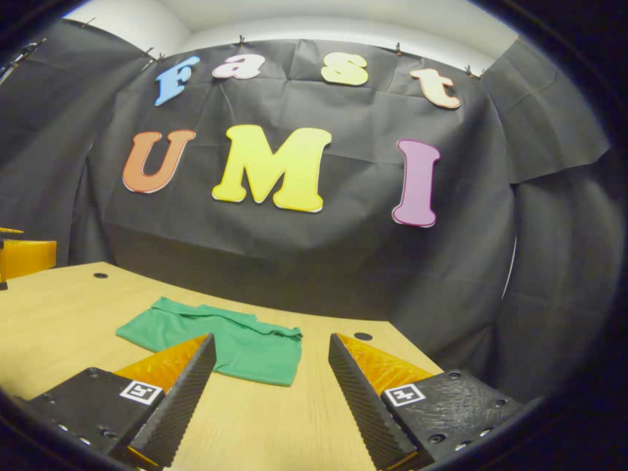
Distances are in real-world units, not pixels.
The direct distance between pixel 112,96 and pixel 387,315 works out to 1838 mm.
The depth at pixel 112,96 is 682 mm.
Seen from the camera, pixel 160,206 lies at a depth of 664 mm.
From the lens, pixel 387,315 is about 727 mm away.
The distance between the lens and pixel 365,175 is 684 mm.
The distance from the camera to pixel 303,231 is 677 mm.
